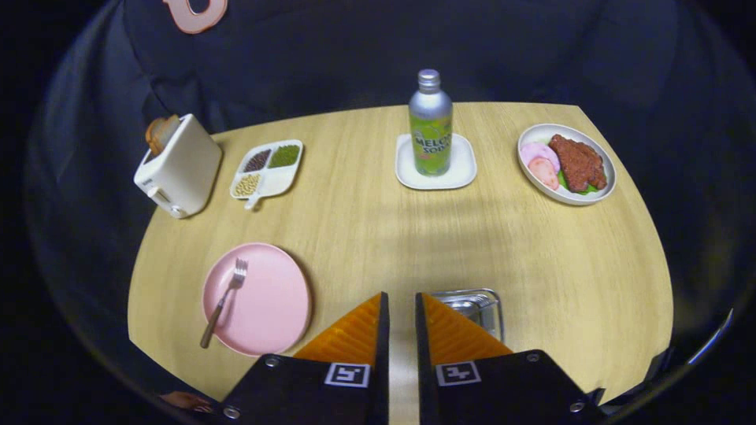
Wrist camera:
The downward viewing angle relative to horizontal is 55°.
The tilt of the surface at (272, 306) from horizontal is 1°.
